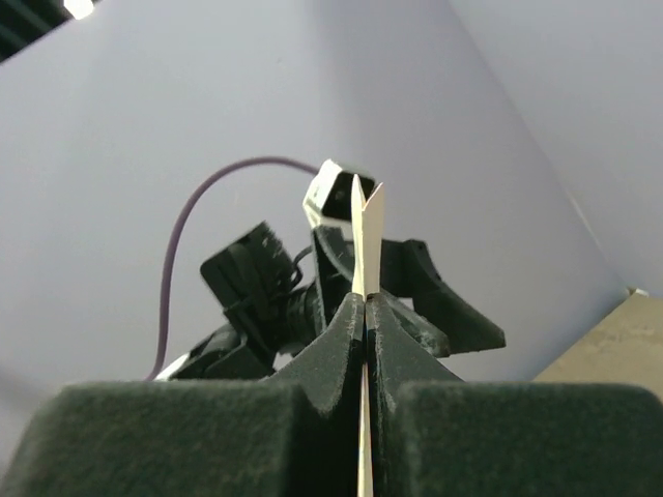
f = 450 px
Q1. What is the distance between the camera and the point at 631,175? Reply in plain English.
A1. I'd estimate 61.4 centimetres.

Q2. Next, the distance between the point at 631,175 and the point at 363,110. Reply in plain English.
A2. Close to 42.0 centimetres.

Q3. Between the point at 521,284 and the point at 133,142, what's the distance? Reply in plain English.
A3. Somewhere around 69.8 centimetres.

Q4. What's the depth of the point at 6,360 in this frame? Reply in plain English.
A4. Approximately 73.0 centimetres.

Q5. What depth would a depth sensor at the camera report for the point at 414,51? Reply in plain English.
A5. About 74.0 centimetres from the camera.

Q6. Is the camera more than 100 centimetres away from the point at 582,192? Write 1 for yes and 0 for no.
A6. 0

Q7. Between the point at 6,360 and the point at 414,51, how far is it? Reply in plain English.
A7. It comes to 81.2 centimetres.

